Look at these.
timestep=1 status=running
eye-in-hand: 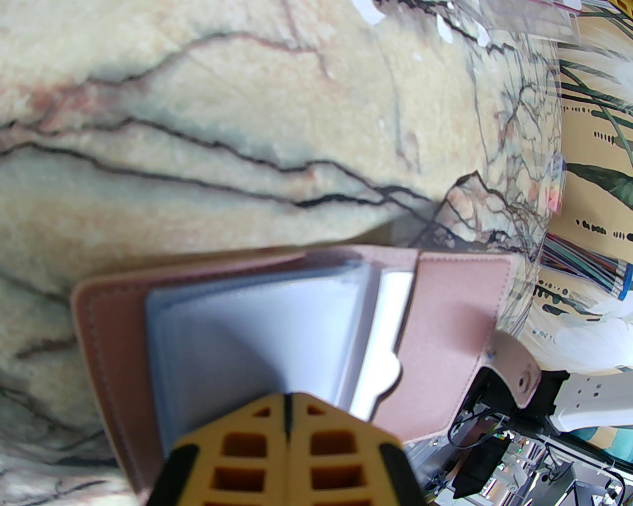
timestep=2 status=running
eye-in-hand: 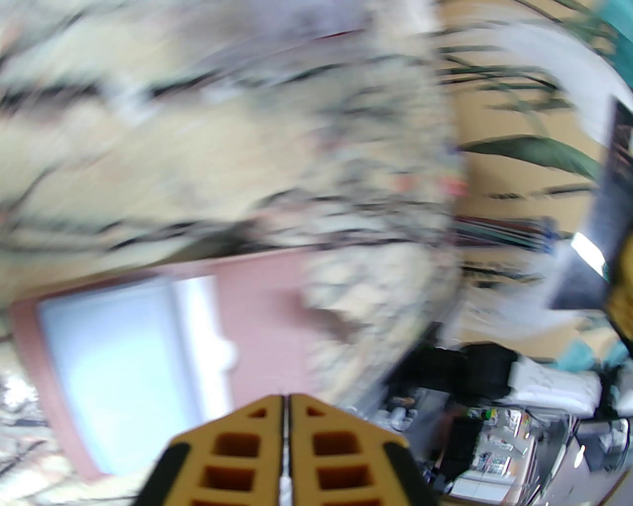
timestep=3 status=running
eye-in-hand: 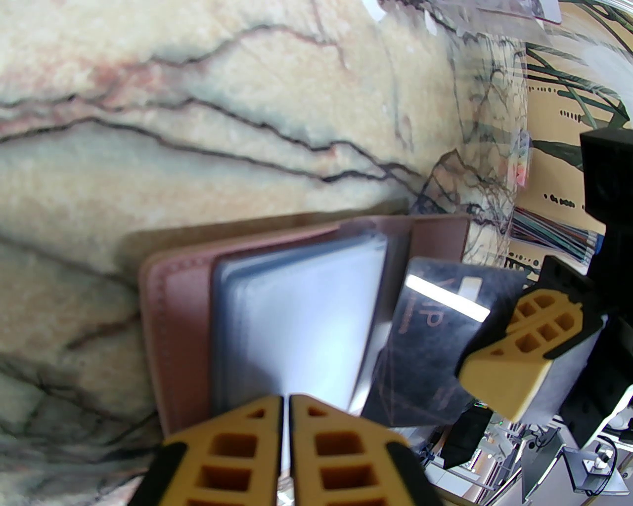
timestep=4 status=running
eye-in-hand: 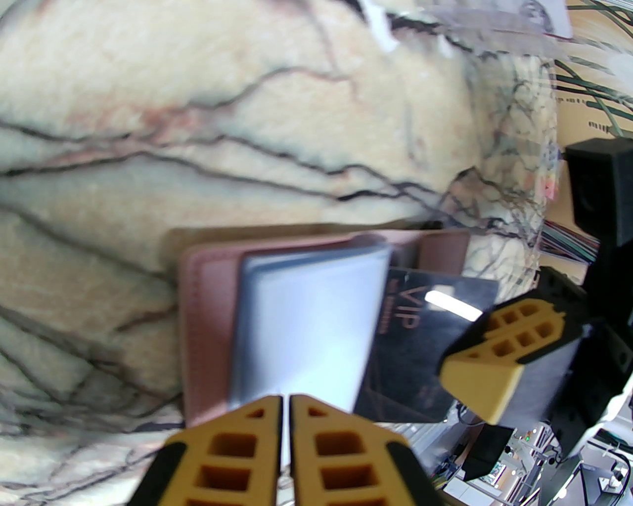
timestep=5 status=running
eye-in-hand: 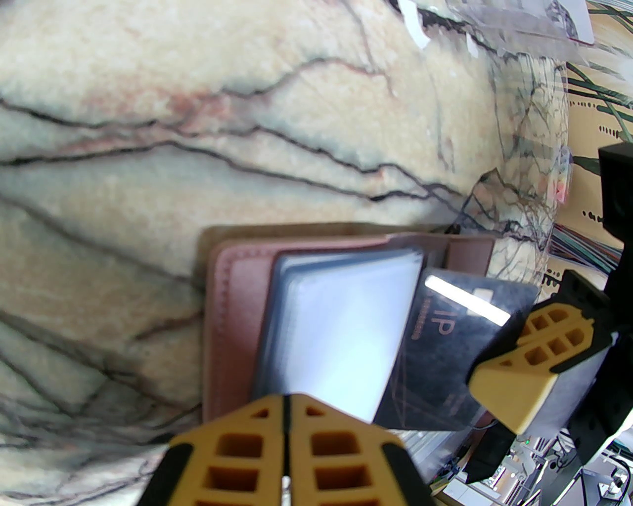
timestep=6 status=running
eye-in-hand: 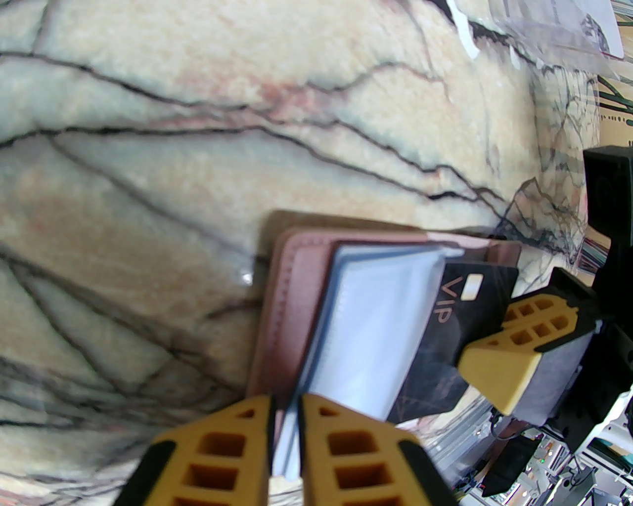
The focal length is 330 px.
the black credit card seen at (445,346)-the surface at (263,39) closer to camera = the surface at (263,39)
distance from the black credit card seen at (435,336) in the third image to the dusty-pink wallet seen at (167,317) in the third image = 0.096 meters
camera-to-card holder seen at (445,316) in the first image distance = 0.114 meters
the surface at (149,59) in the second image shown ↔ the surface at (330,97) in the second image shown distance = 0.158 meters
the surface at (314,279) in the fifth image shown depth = 0.081 meters
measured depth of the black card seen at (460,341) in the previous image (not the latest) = 0.113 meters
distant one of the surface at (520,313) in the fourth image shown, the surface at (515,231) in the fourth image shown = the surface at (515,231) in the fourth image shown
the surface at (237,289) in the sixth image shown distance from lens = 0.077 meters
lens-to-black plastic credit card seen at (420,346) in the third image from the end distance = 0.130 meters
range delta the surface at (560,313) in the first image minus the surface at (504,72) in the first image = 0.335 meters
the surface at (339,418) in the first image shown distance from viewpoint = 0.072 meters
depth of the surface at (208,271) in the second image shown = 0.162 meters
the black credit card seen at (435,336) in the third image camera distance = 0.111 meters
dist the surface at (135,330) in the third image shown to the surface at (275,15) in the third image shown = 0.080 meters
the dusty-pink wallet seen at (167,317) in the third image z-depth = 0.062 meters
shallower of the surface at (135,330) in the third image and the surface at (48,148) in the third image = the surface at (48,148) in the third image
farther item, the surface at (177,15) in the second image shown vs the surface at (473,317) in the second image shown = the surface at (473,317) in the second image shown
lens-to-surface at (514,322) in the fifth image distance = 0.106 meters
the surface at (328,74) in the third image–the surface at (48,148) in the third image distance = 0.073 meters
